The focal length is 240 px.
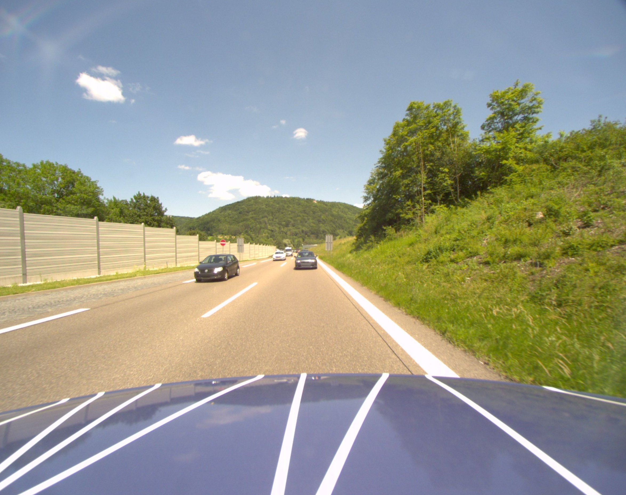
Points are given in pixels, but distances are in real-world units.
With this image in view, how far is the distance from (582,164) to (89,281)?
101 ft

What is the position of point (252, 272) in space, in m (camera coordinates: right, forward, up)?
(-4.71, 18.42, -1.94)

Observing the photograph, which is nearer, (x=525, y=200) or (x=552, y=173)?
(x=525, y=200)

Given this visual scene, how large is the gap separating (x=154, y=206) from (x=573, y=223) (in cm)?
6309

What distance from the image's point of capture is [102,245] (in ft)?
55.0

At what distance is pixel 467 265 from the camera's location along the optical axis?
1063cm

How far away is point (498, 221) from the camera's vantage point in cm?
1402

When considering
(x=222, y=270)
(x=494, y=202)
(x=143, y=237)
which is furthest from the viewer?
(x=143, y=237)

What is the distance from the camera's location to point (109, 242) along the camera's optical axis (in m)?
17.3

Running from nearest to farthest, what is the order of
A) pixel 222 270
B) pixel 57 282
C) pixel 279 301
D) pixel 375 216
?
pixel 279 301 < pixel 222 270 < pixel 57 282 < pixel 375 216

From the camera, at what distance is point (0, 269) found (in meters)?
11.6

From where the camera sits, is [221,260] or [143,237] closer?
[221,260]

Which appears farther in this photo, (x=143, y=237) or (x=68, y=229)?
(x=143, y=237)

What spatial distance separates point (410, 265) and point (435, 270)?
14.1 ft

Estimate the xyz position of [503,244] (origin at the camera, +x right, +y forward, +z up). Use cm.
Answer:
(743, 979, 11)

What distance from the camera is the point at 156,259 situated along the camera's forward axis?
21844 millimetres

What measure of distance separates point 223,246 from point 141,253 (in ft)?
46.5

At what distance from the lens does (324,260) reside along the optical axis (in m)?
30.0

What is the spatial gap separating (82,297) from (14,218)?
7834 mm

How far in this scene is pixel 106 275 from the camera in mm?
16987

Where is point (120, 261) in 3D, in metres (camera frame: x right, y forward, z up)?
(-14.96, 18.19, -1.08)

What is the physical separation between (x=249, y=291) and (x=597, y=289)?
9865 millimetres

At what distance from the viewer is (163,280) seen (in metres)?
14.9
